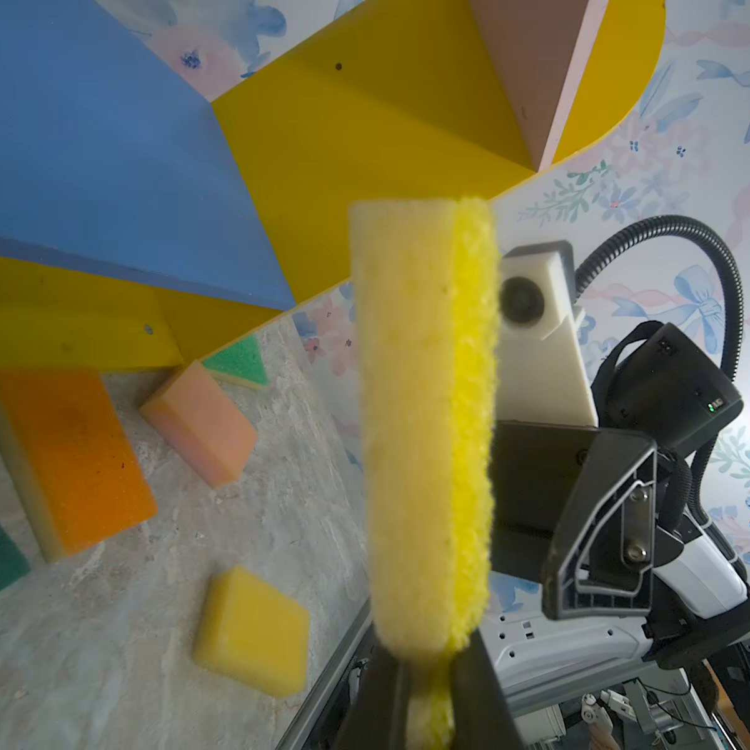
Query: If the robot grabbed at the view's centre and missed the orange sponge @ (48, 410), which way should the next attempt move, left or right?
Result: left
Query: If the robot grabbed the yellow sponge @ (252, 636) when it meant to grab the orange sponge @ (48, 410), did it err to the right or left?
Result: right
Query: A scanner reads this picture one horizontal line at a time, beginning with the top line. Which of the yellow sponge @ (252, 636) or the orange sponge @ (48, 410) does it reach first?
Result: the orange sponge
